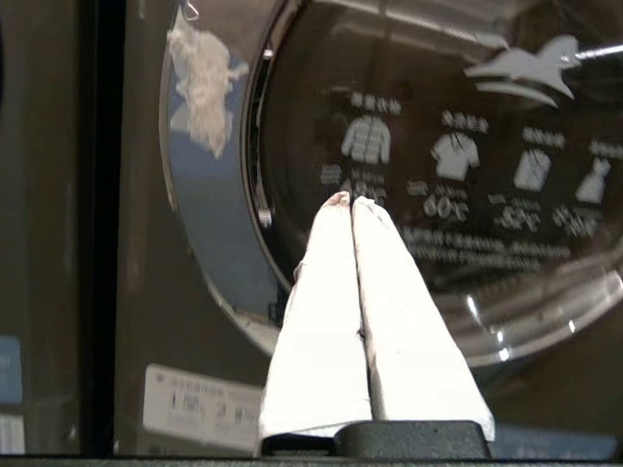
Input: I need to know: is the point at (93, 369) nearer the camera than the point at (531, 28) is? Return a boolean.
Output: False
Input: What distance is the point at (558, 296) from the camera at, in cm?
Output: Around 42.0 centimetres.
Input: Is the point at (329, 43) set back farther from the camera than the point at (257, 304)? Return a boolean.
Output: False
